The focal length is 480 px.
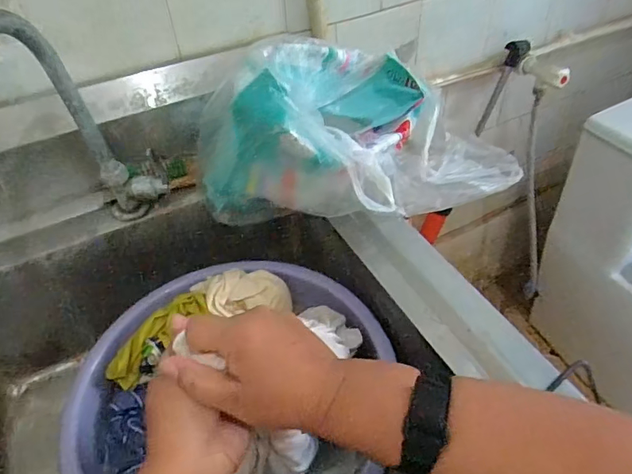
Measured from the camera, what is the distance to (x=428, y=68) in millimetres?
768

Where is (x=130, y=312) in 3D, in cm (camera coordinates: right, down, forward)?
(-21.1, 8.6, 54.3)

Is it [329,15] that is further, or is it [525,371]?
[329,15]

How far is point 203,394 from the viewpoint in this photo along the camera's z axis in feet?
1.042

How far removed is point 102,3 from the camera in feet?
1.668

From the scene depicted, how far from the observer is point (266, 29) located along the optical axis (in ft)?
2.044

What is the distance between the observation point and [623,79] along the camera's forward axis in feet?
3.291

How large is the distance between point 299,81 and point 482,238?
0.774 m

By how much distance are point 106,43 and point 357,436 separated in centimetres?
47.7

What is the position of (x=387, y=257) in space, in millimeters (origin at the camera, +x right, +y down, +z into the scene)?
(76, 21, 506)

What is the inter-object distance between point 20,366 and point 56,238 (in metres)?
0.154

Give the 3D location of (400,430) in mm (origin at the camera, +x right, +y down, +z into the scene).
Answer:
(54, 124, 306)

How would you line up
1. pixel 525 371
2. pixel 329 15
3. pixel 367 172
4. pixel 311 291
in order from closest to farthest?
pixel 525 371
pixel 367 172
pixel 311 291
pixel 329 15

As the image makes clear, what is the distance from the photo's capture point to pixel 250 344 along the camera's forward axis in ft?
1.052

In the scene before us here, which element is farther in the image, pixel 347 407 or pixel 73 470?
pixel 73 470

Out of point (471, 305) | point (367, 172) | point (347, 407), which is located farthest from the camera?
point (367, 172)

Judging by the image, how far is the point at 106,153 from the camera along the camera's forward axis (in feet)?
1.725

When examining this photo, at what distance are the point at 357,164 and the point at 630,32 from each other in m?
0.793

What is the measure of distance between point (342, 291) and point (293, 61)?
0.262 metres

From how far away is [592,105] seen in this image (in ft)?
3.492

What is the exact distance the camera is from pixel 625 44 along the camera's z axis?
958 millimetres

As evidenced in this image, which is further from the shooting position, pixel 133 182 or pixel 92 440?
pixel 133 182

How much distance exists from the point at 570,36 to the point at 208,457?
897 millimetres
